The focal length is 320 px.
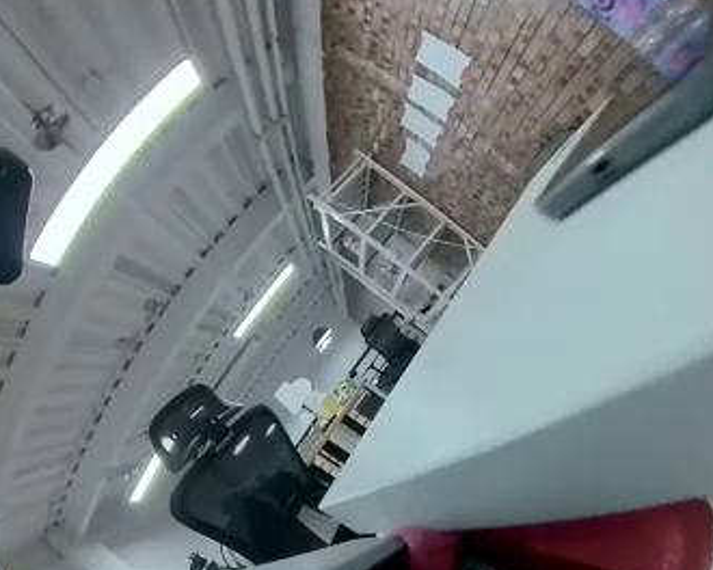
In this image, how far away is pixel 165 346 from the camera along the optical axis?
3.559 meters

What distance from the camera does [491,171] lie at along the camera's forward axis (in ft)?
6.660

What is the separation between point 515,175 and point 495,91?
54.1 centimetres

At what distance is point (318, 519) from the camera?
93.0cm

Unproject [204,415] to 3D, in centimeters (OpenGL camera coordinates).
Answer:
(-49.9, -38.3, -97.2)

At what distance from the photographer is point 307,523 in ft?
2.990

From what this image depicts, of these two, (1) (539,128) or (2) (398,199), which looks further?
(2) (398,199)

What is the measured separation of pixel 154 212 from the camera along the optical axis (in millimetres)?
2763

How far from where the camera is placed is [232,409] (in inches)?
42.49

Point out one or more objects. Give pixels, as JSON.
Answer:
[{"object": "cloth", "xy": [599, 545]}]

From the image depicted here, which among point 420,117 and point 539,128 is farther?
point 420,117

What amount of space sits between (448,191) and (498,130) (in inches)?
31.07

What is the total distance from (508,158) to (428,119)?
580mm

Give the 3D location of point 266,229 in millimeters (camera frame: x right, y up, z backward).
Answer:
(-1008, 633, -3868)

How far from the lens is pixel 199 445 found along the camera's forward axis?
910 millimetres

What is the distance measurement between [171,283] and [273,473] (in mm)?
3119

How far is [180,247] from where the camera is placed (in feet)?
10.968
